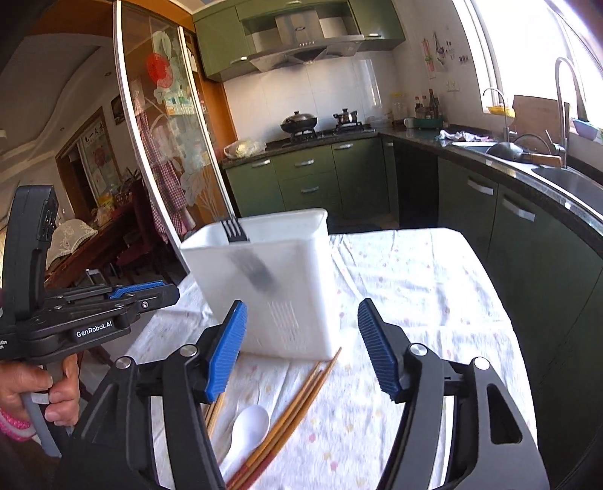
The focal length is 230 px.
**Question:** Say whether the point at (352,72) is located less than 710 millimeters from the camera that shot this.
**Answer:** nope

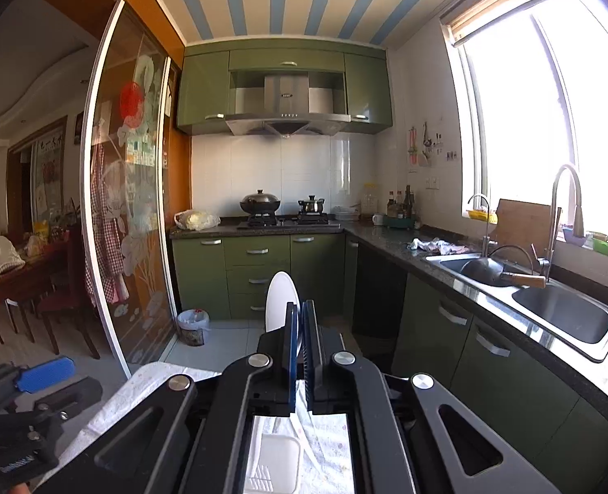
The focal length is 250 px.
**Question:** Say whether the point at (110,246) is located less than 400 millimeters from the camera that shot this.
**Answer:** nope

